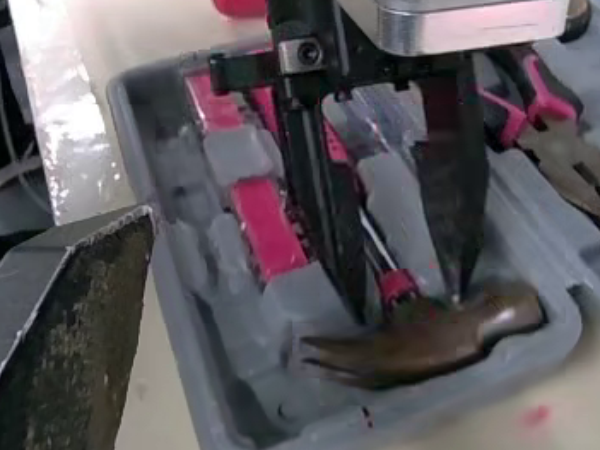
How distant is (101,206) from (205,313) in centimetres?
7.3

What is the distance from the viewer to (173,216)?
248 millimetres

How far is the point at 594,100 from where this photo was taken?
0.896ft

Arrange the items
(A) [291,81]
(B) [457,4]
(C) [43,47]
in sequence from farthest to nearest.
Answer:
(C) [43,47], (A) [291,81], (B) [457,4]

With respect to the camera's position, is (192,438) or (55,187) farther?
(55,187)

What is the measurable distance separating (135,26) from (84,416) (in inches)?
12.57

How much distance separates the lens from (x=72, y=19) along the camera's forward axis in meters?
0.37

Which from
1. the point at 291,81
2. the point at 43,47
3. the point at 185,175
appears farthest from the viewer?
the point at 43,47

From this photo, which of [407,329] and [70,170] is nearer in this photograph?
[407,329]

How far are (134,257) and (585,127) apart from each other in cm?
22.2

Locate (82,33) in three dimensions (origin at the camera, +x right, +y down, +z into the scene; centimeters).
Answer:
(-11.7, -10.3, 35.9)

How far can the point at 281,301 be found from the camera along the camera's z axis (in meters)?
0.21

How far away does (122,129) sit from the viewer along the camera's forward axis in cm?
27.4

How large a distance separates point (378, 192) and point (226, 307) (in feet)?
0.22

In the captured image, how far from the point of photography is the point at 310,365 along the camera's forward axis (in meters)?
0.20

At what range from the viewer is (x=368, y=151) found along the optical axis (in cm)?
26.2

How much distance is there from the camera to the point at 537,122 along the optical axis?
267mm

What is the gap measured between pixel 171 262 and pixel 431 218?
0.284 ft

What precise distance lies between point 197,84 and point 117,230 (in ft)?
0.72

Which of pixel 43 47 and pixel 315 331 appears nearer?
pixel 315 331

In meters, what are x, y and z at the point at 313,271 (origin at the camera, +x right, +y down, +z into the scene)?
(0.004, 0.015, 0.219)

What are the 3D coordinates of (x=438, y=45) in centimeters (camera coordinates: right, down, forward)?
(2.5, -3.3, 12.1)

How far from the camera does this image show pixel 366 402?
192mm
